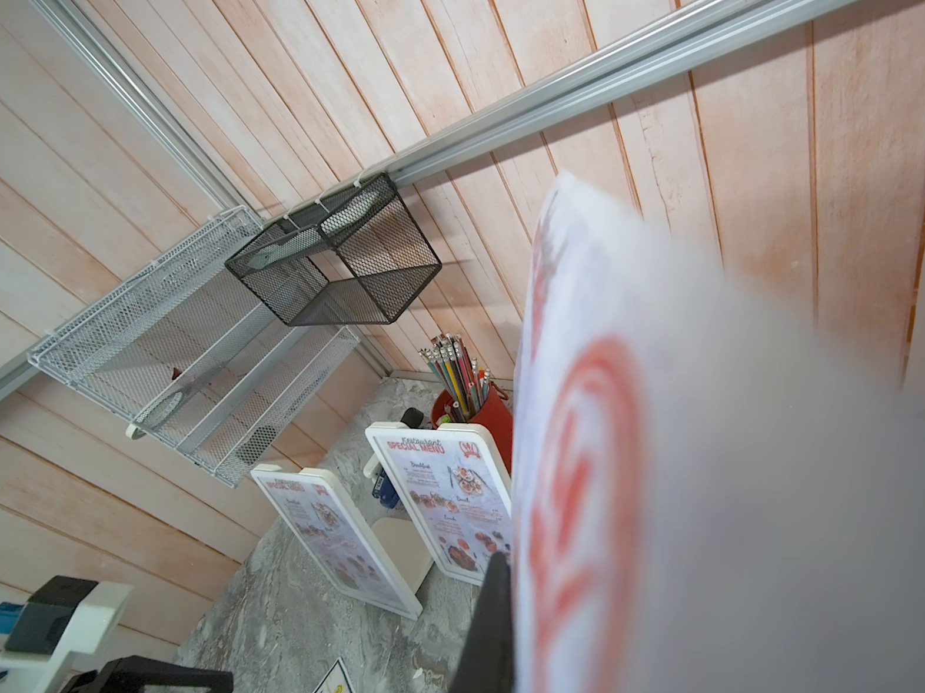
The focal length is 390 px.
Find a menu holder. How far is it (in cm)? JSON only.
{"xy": [373, 562], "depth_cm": 45.0}
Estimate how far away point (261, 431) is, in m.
0.705
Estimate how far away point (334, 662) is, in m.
0.514
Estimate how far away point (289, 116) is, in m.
0.546
